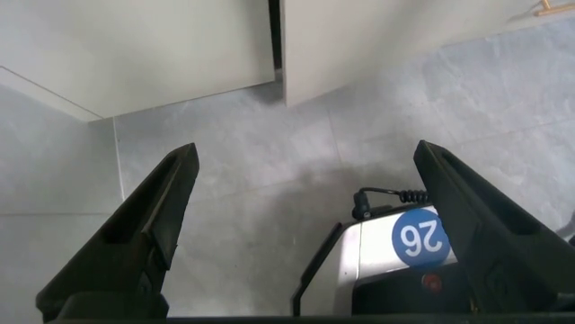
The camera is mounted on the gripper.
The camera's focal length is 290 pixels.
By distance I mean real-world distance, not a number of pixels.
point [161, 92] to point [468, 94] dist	31 inches
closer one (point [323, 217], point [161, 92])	Point [161, 92]
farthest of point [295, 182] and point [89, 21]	Point [295, 182]
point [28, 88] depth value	19 inches
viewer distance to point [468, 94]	32 inches
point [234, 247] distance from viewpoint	29 inches
